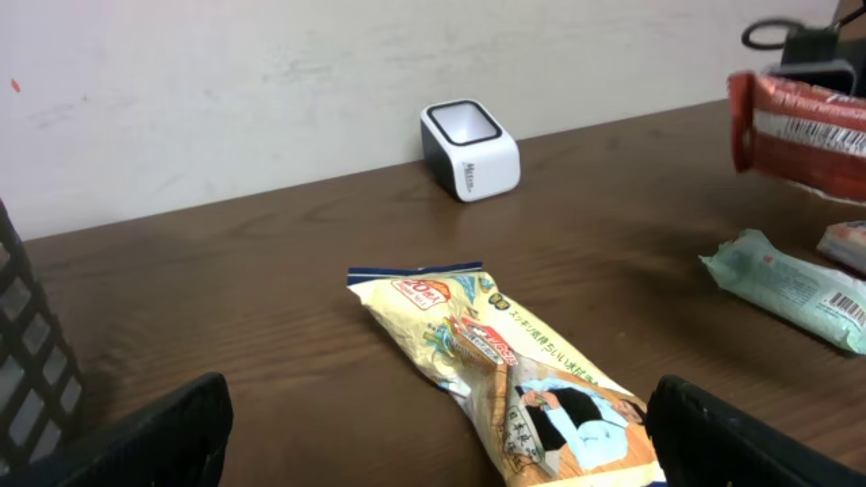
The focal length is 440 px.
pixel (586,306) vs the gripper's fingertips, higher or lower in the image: higher
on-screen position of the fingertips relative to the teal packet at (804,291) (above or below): below
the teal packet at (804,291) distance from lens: 30 centimeters
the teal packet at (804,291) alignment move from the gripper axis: 26 centimeters right and 9 centimeters down
